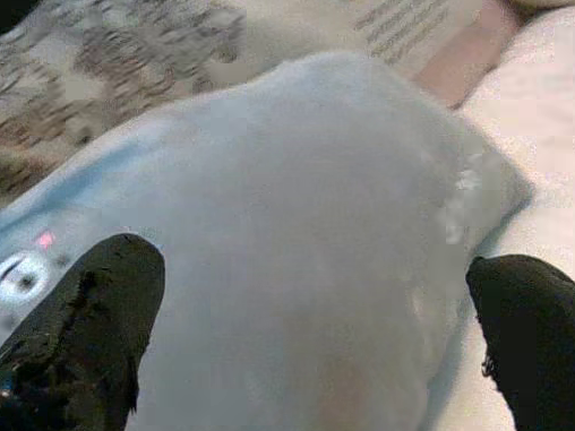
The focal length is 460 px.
Question: Which is further into the scene, point (327, 58) or point (157, 34)?
a. point (157, 34)
b. point (327, 58)
Answer: a

Question: Which is further into the scene, point (288, 144) or point (27, 134)?
a. point (27, 134)
b. point (288, 144)
Answer: a

Question: Which is further into the scene, point (63, 217) or point (251, 42)?
a. point (63, 217)
b. point (251, 42)
Answer: b

Question: Tell me the distance from the viewpoint to point (302, 92).
a. 18.1 inches
b. 11.1 inches
c. 48.2 inches
d. 29.5 inches
Answer: b

Question: Let me check the distance from point (63, 217) to point (27, 134).
a. 5.2 inches
b. 2.4 inches
Answer: a

